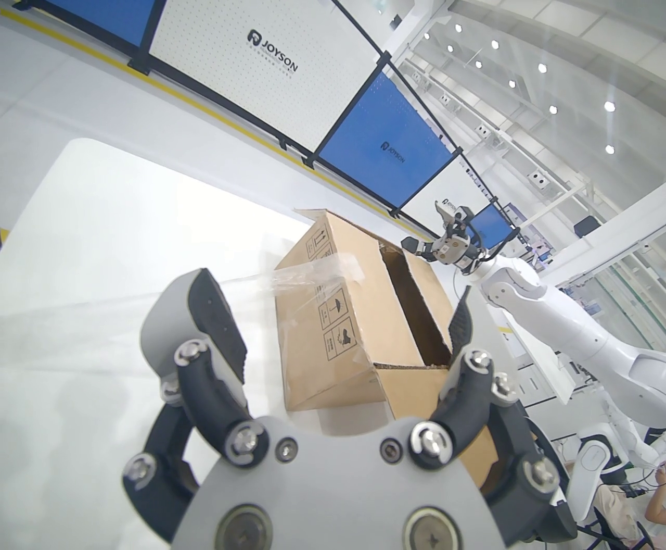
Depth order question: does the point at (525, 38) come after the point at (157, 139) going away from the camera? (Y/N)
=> Y
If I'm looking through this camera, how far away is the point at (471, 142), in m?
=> 5.52 m
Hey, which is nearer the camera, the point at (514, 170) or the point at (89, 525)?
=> the point at (89, 525)
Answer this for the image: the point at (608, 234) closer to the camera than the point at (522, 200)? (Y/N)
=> Y
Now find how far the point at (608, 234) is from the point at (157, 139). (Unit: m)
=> 6.39 m
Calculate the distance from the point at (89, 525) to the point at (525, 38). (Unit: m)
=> 6.87 m
